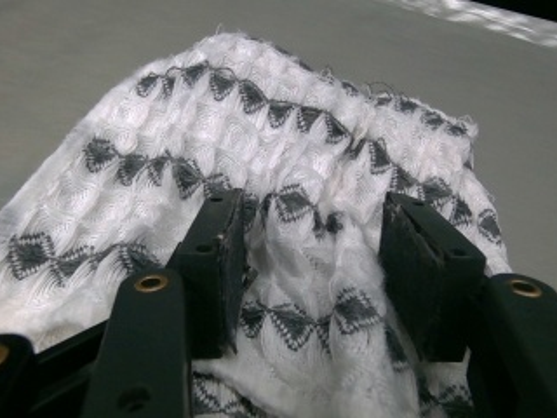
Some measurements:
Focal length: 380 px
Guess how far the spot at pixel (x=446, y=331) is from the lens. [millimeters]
roughly 79 mm
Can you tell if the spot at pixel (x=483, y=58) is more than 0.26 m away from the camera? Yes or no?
yes
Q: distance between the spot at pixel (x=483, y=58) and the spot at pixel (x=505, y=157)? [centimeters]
roughly 20.3 cm
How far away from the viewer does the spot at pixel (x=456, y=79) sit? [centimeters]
roughly 50.7 cm
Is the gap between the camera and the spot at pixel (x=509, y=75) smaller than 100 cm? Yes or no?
yes
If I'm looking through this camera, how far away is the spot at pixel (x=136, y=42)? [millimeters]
roughly 515 mm
